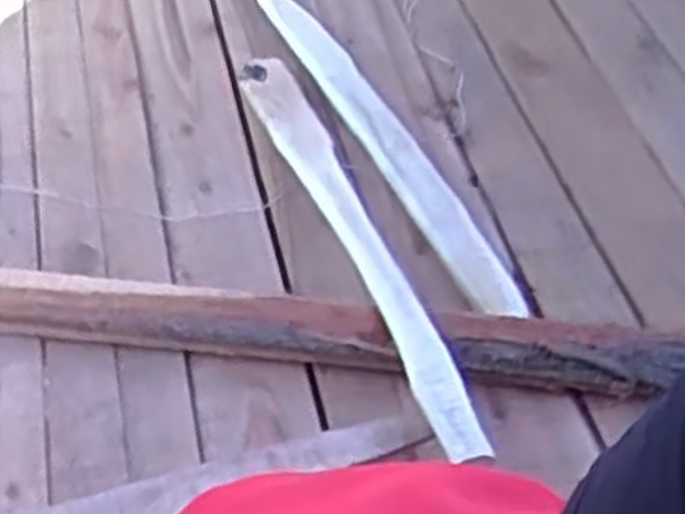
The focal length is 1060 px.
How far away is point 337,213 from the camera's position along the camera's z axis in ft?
2.82

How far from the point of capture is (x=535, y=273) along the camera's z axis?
2.888 feet

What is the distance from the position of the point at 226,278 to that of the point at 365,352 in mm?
147

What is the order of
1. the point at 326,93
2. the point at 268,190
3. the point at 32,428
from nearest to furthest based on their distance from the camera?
the point at 32,428 → the point at 268,190 → the point at 326,93

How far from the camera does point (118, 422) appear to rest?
2.414 feet

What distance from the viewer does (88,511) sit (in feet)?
2.19

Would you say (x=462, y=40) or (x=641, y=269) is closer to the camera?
(x=641, y=269)

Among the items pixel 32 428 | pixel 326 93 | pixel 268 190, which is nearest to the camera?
pixel 32 428

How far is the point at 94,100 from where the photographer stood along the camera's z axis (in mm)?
987

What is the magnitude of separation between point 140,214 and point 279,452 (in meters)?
0.29

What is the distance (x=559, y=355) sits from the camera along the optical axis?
0.78m

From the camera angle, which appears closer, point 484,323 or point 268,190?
point 484,323

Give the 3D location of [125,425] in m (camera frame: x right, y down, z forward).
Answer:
(-0.151, 0.117, 0.735)

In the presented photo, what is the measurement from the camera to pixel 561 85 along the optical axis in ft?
3.44

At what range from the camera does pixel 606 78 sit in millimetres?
1085

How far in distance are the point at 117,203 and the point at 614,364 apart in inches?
16.65

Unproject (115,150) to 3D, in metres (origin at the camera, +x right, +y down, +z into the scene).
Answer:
(-0.199, -0.093, 0.934)

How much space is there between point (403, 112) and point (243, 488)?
514 millimetres

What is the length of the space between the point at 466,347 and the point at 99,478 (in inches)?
10.89

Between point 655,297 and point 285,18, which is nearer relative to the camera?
point 655,297

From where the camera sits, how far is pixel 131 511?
66.9cm

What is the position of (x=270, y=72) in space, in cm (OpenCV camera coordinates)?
(-6.9, -17.8, 102.9)

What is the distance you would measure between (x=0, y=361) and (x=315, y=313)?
23.1 centimetres
